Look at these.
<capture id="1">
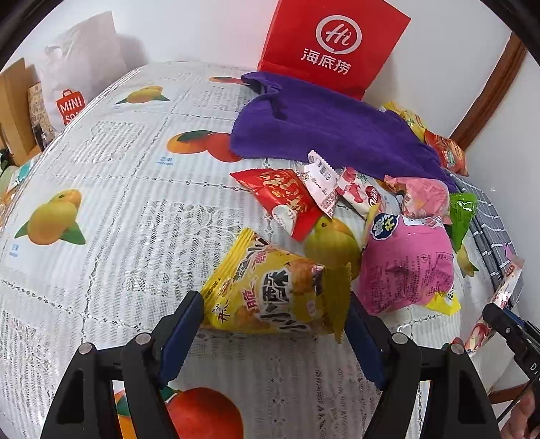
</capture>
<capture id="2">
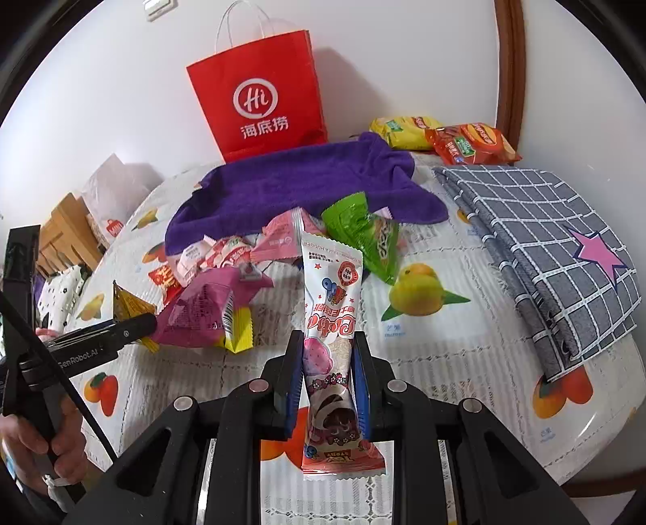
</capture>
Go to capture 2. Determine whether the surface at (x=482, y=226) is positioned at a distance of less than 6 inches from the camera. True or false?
false
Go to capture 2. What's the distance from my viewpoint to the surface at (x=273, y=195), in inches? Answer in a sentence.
I'd estimate 14.8 inches.
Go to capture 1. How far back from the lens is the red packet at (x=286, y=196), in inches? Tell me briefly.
Maybe 6.6 inches.
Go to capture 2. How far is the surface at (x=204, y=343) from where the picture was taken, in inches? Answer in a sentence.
I'd say 7.2 inches.
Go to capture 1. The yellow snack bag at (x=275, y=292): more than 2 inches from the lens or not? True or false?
true
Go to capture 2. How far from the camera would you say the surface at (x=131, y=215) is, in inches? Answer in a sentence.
It's about 20.6 inches away.
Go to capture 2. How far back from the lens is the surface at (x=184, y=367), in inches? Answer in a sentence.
The depth is 7.9 inches.
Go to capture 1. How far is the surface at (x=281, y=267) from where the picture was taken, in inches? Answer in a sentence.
I'd say 3.6 inches.
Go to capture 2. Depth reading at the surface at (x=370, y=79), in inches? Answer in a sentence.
Its depth is about 16.8 inches.
